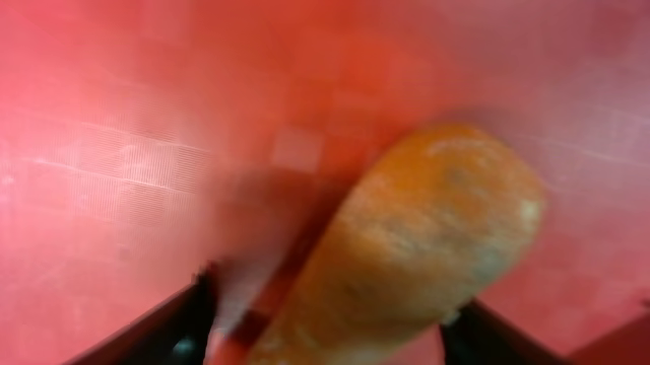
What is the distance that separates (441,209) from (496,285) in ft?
0.200

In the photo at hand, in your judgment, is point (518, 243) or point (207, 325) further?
point (207, 325)

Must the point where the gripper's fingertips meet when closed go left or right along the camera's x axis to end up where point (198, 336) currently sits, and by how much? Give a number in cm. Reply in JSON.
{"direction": "left", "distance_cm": 3.2}

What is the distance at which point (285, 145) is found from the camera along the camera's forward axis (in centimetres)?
8.9

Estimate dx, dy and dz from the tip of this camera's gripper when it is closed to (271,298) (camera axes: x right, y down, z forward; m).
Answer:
(-0.016, 0.001, 0.004)

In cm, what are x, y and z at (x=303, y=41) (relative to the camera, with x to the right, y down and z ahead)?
(-0.6, -3.6, 8.4)

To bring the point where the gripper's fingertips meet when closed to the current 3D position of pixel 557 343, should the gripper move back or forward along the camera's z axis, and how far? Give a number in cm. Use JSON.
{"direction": "forward", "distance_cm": 1.8}

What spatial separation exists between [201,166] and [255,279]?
3.6cm

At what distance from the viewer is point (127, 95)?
0.083m

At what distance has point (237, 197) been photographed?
0.301 ft

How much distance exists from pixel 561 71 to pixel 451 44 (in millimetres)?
33

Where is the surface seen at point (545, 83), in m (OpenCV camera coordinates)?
(0.062, -0.028, 0.091)

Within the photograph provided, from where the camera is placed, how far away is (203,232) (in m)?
0.093

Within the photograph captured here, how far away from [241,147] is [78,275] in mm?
60

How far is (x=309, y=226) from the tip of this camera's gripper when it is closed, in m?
0.022

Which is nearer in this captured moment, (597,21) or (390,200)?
(390,200)

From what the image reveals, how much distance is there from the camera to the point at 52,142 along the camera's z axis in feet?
0.277

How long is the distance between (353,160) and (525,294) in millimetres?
74

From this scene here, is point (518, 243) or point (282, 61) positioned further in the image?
point (282, 61)

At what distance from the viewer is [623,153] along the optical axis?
3.87 inches

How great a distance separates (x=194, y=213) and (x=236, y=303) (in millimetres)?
30

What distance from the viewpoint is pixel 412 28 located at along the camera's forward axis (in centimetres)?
8.5

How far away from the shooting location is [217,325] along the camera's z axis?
10.1 cm

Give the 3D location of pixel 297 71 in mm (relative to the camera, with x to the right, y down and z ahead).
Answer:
(-8, -29, 85)

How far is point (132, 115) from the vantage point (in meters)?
0.084
